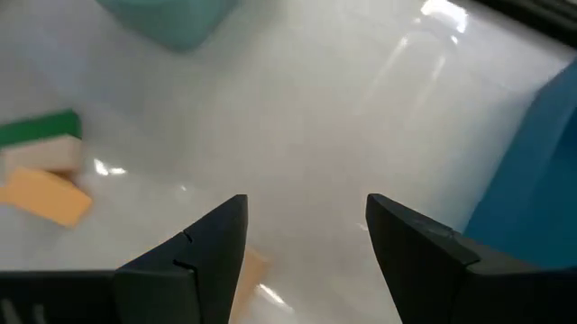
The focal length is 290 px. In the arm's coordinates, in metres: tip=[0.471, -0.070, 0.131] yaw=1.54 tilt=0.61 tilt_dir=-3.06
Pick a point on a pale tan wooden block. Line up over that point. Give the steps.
Pale tan wooden block: at (50, 154)
Where the gripper would land: (312, 221)
Offset right in the picture: about -0.222 m
Offset up in the picture: about 0.055 m
Picture right, in the arm's axes = (cos(yaw), sin(yaw)) = (cos(1.54), sin(1.54)) = (0.031, 1.000)
Picture up, in the arm's axes = (-sin(yaw), cos(yaw)) = (-1.000, 0.031)
Move = offset right * picture right + offset up * picture up = -0.222 * (0.031, 1.000) + 0.055 * (-1.000, 0.031) = (-0.062, -0.220) m
Target = tip + move = (0.471, -0.070) + (-0.062, -0.220) = (0.409, -0.290) m
Distance to move = sqrt((-0.062)^2 + (-0.220)^2) = 0.229 m
Lined up to begin with (within 0.02 m)? 0.229 >= 0.02, so no
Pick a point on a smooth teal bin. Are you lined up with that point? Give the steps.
Smooth teal bin: at (175, 22)
Where the gripper would land: (312, 221)
Offset right in the picture: about -0.110 m
Offset up in the picture: about 0.161 m
Picture right, in the arm's axes = (cos(yaw), sin(yaw)) = (cos(1.54), sin(1.54)) = (0.031, 1.000)
Picture up, in the arm's axes = (-sin(yaw), cos(yaw)) = (-1.000, 0.031)
Move = offset right * picture right + offset up * picture up = -0.110 * (0.031, 1.000) + 0.161 * (-1.000, 0.031) = (-0.164, -0.105) m
Target = tip + move = (0.471, -0.070) + (-0.164, -0.105) = (0.307, -0.175) m
Distance to move = sqrt((-0.164)^2 + (-0.105)^2) = 0.195 m
Lined up (within 0.02 m)? 0.195 >= 0.02, so no
